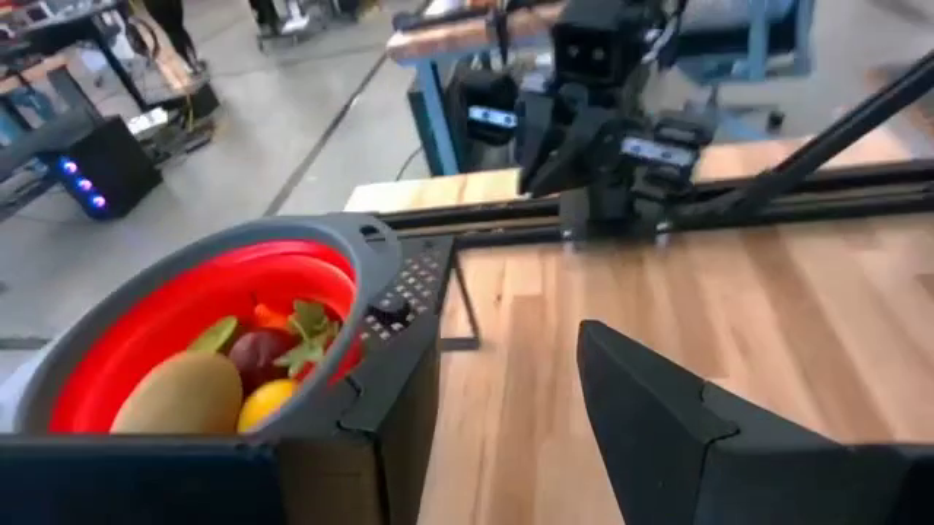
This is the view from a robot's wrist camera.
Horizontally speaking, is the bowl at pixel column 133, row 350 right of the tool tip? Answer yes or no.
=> no
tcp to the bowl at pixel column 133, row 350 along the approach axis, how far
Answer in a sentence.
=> Only counting the approach direction, the bowl at pixel column 133, row 350 is forward of the fingertip plane by 0.176 meters.
